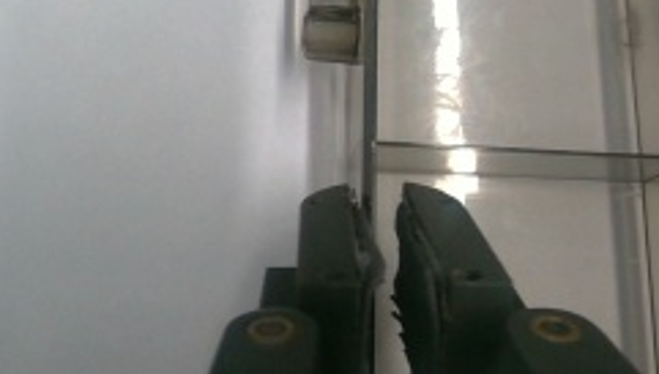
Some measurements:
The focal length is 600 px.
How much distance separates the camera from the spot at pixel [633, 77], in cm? around 14.1 centimeters
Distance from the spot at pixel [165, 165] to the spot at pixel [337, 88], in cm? around 4.1 centimeters
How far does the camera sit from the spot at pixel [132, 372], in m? around 0.117 meters
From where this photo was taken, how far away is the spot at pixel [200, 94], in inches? around 5.1 inches
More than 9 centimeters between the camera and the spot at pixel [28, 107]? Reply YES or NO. YES
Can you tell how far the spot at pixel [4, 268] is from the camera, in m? around 0.118 meters
